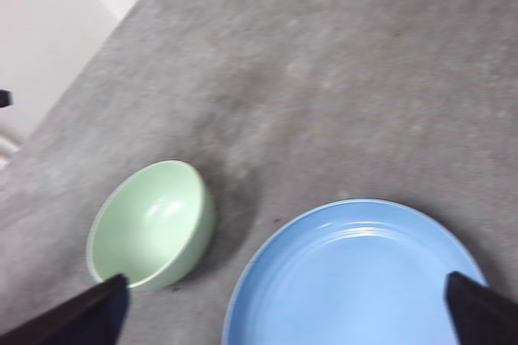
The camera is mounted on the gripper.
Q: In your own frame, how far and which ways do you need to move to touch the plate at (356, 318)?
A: Right by 5.2 centimeters / down by 14.3 centimeters / forward by 16.4 centimeters.
